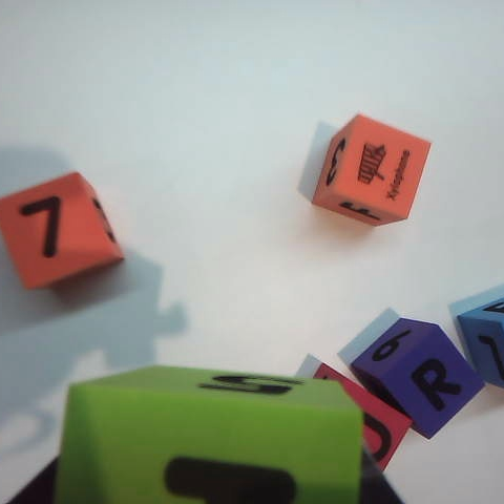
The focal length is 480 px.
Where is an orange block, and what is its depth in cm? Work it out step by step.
Pixel: (51, 223)
Edge pixels: (39, 185), (71, 274)
Apparent span = √((71 − 39)² + (274 − 185)²) = 95 px
Real span ≈ 5.1 cm
Distance = focal length × real span ÷ apparent span = 480 × 5.1 ÷ 95 = 25.8 cm
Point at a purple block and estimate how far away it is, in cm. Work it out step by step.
Pixel: (414, 368)
Edge pixels: (388, 403), (450, 341)
Apparent span = √((450 − 388)² + (403 − 341)²) = 88 px
Real span ≈ 5.5 cm
Distance = focal length × real span ÷ apparent span = 480 × 5.5 ÷ 88 = 30.0 cm
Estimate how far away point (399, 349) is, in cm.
30.4
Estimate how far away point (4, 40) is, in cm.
30.4
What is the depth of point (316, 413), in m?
0.074
